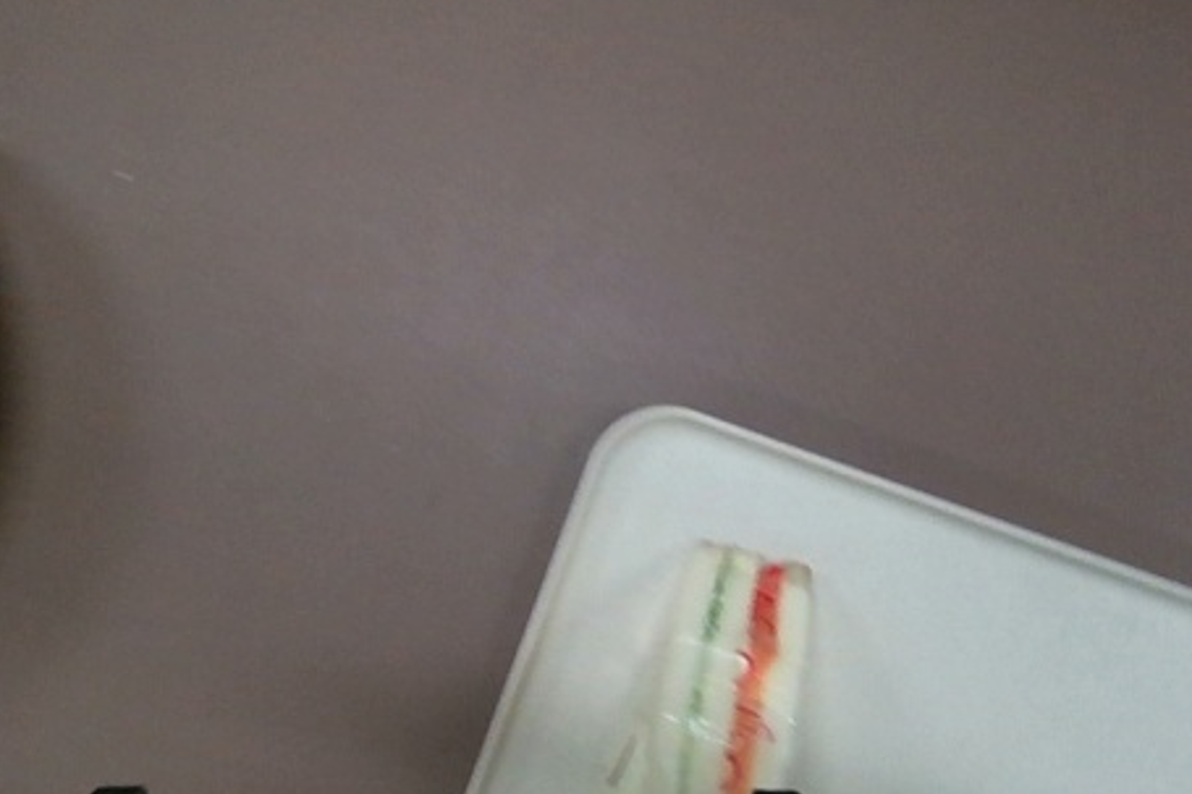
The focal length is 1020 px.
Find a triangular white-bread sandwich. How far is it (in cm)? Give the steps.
Location: (711, 740)
Edges: (641, 700), (789, 751)
Apparent size = √((789 − 641)² + (751 − 700)²) = 157 px
Actual size ≈ 6.1 cm
Depth = focal length × actual size / apparent size = 1020 × 6.1 / 157 = 39.6 cm
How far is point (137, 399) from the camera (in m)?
0.446
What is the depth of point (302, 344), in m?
0.441
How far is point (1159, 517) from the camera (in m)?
0.408
